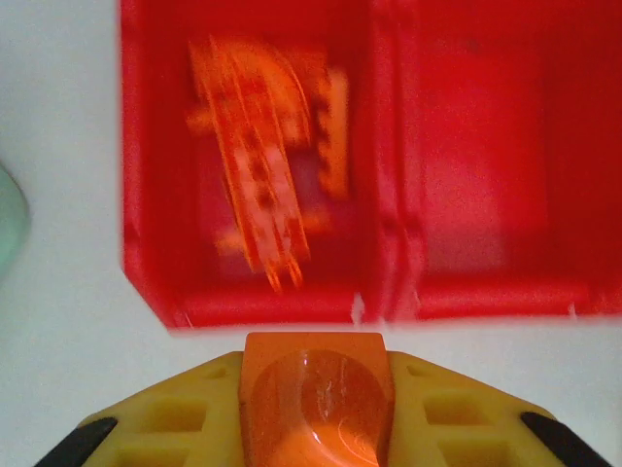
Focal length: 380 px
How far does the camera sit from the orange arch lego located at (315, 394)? 77 millimeters.
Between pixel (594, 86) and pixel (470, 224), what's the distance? 94 millimeters.
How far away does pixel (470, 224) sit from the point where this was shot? 238 millimeters.
